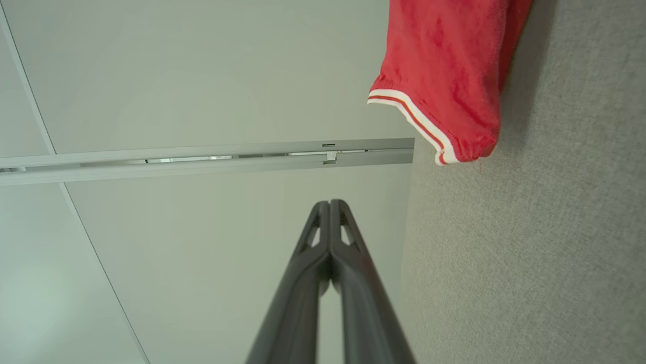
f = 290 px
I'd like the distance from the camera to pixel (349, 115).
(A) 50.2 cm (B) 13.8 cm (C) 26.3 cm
A

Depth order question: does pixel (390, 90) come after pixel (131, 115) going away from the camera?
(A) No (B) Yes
A

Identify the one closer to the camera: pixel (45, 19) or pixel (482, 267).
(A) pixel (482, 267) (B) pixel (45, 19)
A

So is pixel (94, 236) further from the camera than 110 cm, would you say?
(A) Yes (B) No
B

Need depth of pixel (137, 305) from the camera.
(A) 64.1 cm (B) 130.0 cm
A

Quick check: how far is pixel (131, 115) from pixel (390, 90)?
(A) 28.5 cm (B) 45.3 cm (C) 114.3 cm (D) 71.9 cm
B

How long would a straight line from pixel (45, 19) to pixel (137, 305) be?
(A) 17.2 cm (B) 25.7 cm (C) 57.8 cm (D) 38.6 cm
C

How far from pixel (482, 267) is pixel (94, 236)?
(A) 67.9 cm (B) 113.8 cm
A

